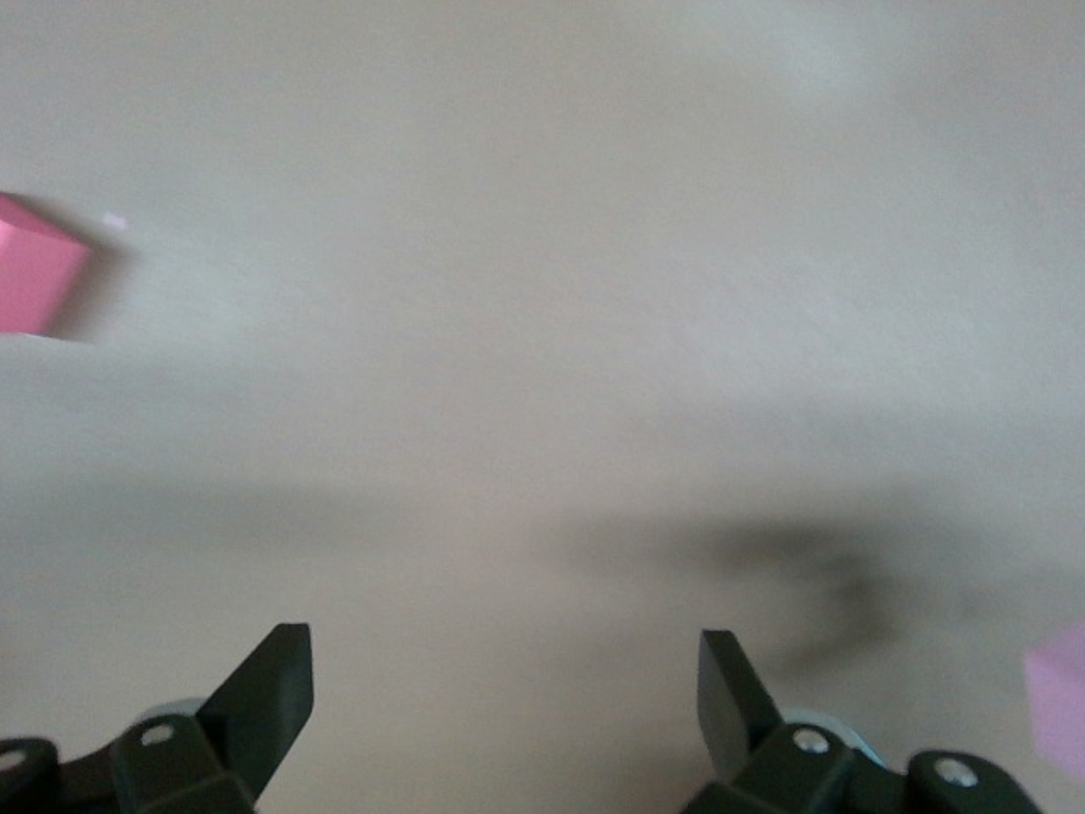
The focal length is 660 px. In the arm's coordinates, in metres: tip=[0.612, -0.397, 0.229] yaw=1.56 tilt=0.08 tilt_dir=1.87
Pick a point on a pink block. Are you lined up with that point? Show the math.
Pink block: at (43, 258)
Where the gripper would land: (502, 492)
Error right in the picture ≈ -0.240 m
Error up in the picture ≈ 0.138 m
Picture right, in the arm's axes = (cos(yaw), sin(yaw)) = (cos(1.56), sin(1.56)) = (0.011, 1.000)
Picture up, in the arm's axes = (-sin(yaw), cos(yaw)) = (-1.000, 0.011)
Move = error right × picture right + error up × picture up = -0.240 × (0.011, 1.000) + 0.138 × (-1.000, 0.011) = (-0.141, -0.238) m
New position = tip + move = (0.612, -0.397) + (-0.141, -0.238) = (0.471, -0.635) m
Length of the move = √((-0.141)² + (-0.238)²) = 0.277 m
Lined up (within 0.02 m)? 0.277 ≥ 0.02, so no
